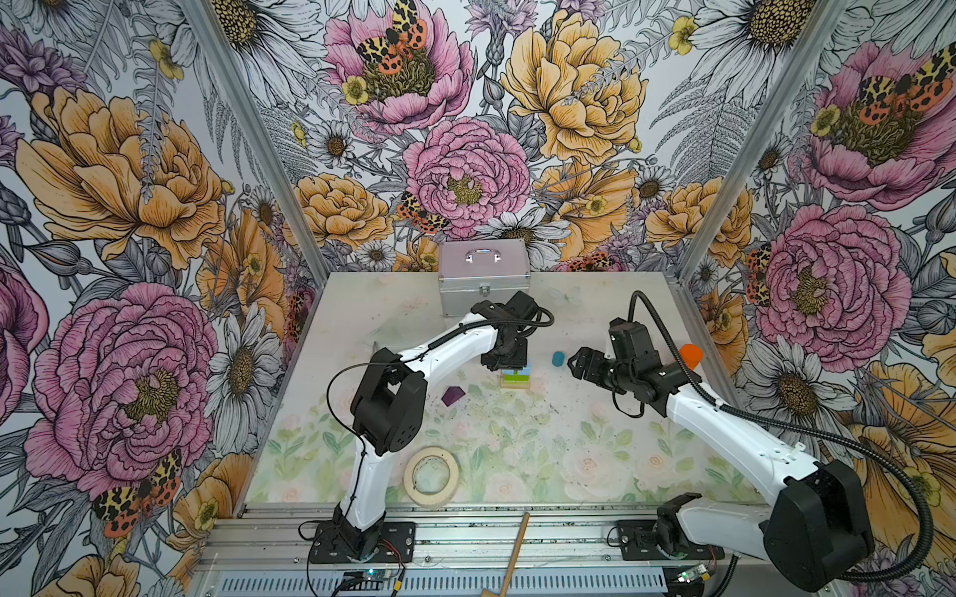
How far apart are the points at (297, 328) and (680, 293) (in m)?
1.197
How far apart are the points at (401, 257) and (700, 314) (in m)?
0.968
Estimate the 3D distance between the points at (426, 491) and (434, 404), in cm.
20.3
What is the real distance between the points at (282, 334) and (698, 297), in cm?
125.4
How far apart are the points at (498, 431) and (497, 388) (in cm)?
11.3
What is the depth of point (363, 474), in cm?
58.0
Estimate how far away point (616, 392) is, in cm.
73.9
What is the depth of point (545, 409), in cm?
94.1
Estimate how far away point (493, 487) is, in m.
0.821
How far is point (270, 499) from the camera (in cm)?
80.2
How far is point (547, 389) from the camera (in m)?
0.977
